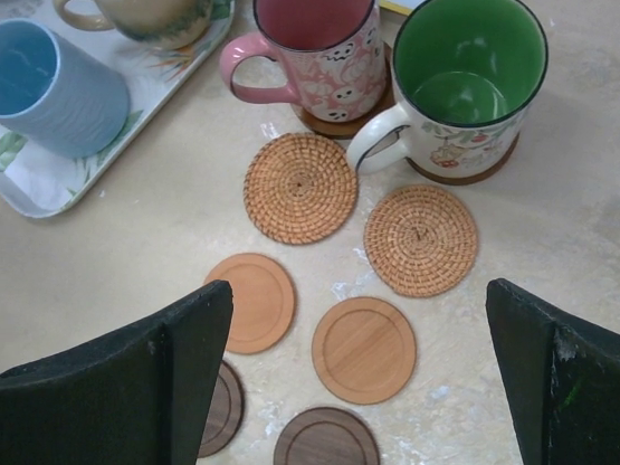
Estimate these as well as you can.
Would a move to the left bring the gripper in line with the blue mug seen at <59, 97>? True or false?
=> True
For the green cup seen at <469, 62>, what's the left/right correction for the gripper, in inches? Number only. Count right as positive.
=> +4
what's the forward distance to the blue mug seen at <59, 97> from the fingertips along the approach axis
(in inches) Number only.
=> 9
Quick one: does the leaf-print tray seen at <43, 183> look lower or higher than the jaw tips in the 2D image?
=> Higher
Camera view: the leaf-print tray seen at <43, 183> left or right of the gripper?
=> left
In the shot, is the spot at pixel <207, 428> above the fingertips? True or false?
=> False
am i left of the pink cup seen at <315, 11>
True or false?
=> False
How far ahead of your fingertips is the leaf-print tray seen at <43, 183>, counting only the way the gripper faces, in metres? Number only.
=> 0.24
